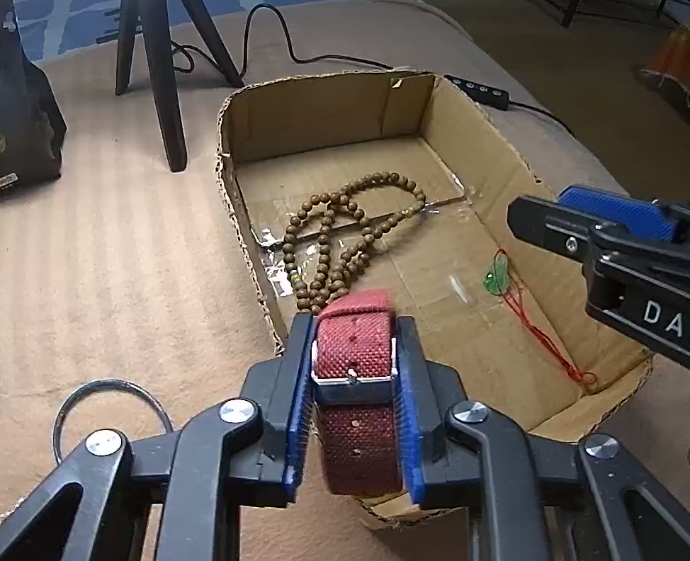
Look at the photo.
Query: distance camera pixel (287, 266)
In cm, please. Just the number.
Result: 25.6
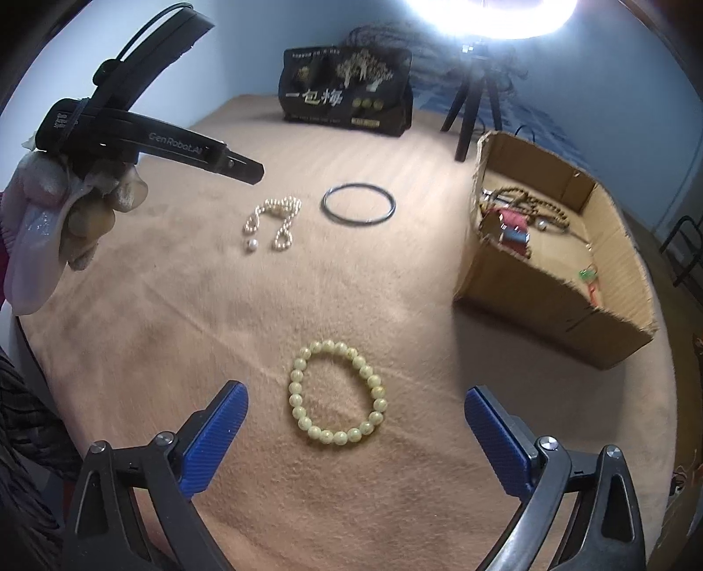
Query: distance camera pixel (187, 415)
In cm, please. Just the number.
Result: 13.7
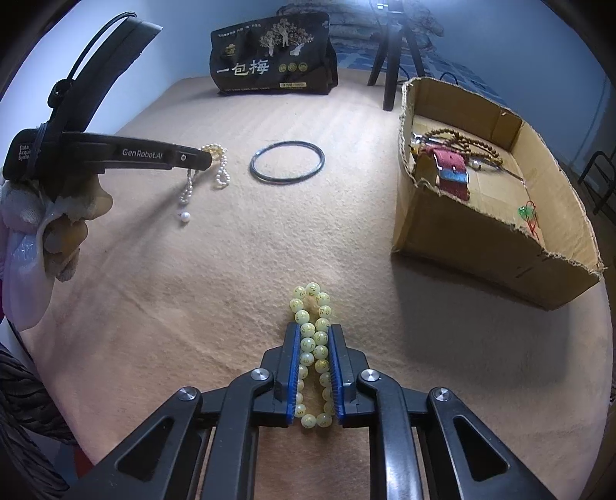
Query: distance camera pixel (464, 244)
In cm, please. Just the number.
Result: 10.7
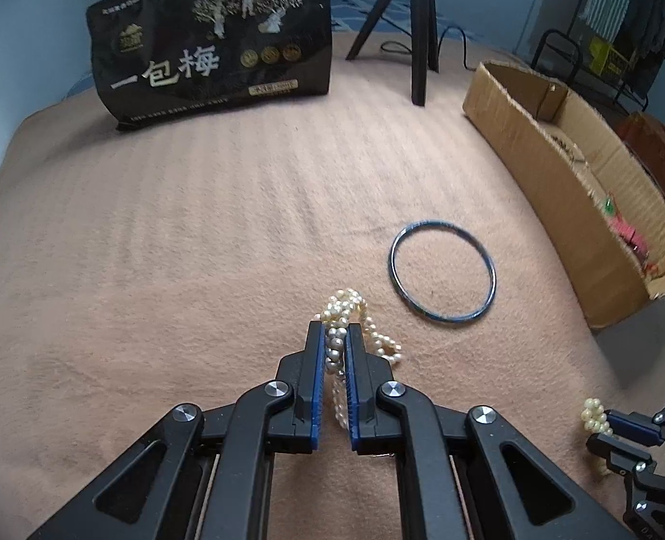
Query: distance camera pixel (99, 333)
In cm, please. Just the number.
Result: 13.6
